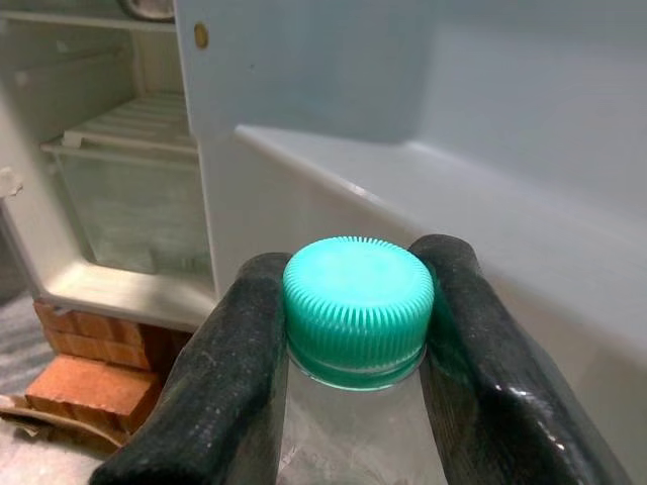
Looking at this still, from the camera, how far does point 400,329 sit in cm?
7.0

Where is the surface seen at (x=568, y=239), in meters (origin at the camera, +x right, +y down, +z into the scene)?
(0.107, 0.000, 0.175)

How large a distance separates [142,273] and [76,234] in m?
0.129

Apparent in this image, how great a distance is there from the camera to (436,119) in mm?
233

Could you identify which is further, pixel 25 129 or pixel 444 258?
pixel 25 129

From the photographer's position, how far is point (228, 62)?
0.282m

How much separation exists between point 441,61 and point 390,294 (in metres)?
0.189

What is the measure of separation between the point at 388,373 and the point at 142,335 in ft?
2.499

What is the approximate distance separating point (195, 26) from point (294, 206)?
0.134 meters

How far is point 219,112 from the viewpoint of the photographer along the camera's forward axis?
295mm

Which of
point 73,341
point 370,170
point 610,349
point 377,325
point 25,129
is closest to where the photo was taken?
point 377,325

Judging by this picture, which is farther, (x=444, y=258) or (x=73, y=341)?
(x=73, y=341)

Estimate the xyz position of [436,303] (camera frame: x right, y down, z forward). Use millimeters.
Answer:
(21, 12, 75)

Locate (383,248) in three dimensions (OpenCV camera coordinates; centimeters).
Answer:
(1.3, 0.2, 8.7)

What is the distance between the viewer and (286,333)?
78 mm

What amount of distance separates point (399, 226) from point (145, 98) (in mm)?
741

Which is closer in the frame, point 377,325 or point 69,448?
point 377,325

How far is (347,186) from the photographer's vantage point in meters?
0.218

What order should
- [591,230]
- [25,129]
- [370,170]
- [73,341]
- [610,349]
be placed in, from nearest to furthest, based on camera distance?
[610,349], [591,230], [370,170], [25,129], [73,341]

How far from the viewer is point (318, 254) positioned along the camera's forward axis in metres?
0.086

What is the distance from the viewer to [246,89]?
0.966 ft

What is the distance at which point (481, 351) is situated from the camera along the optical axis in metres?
0.060
